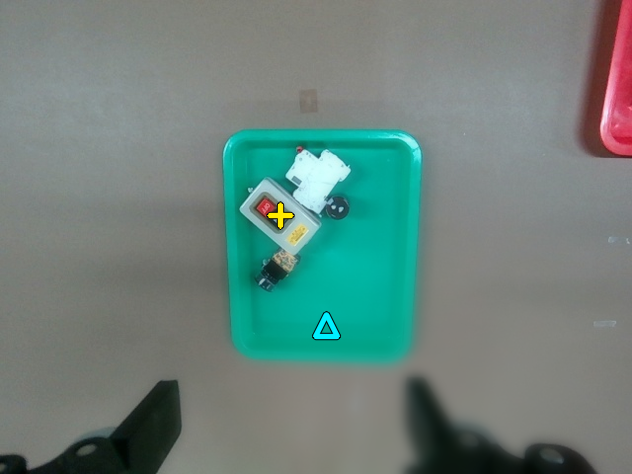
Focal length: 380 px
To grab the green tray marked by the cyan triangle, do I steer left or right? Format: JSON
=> {"value": "right"}
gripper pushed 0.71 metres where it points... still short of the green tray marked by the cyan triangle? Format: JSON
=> {"value": false}
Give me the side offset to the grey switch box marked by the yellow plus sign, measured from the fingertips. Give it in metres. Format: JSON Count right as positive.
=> {"right_m": -0.041}
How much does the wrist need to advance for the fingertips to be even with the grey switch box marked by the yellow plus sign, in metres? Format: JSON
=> {"value_m": 0.341}
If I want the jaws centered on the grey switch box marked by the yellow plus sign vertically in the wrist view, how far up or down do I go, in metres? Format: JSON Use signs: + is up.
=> {"up_m": 0.066}
